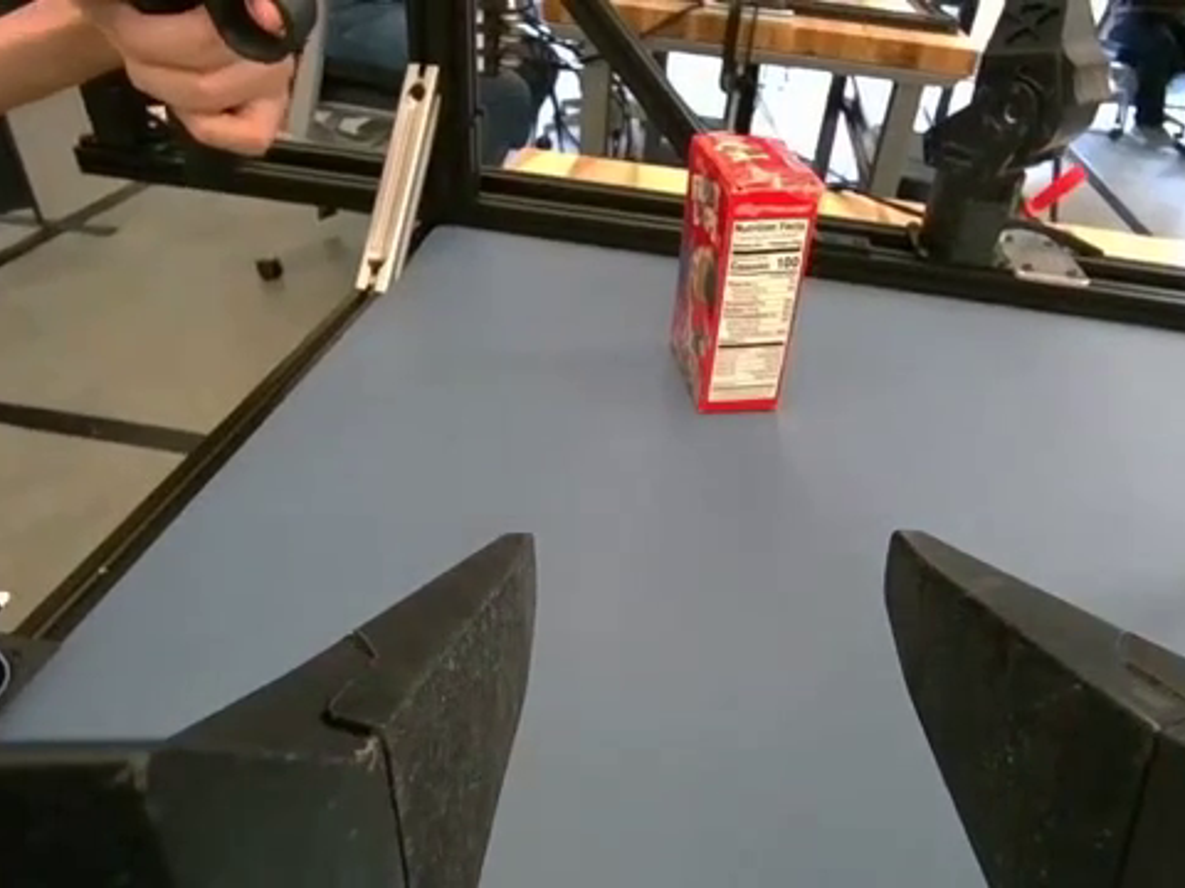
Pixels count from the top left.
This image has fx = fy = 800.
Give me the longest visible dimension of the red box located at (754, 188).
Approx. 0.132 m

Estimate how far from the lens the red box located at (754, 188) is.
Approx. 0.344 m

